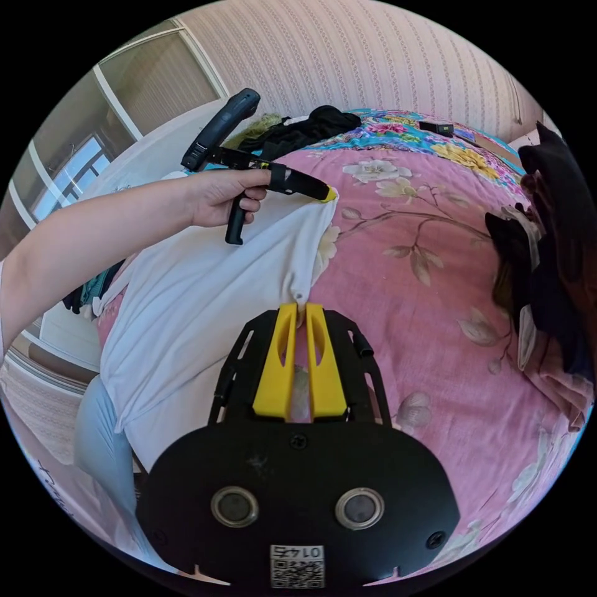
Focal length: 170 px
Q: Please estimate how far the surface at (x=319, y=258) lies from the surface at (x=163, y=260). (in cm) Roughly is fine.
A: 41 cm
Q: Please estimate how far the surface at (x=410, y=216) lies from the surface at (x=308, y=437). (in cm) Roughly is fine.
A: 27 cm
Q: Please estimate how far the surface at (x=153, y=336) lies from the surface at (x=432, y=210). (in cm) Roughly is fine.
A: 49 cm
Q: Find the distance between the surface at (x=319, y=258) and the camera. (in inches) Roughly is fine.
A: 8 in
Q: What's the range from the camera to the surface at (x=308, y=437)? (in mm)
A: 45 mm
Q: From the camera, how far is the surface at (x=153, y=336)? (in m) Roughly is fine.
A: 0.24 m
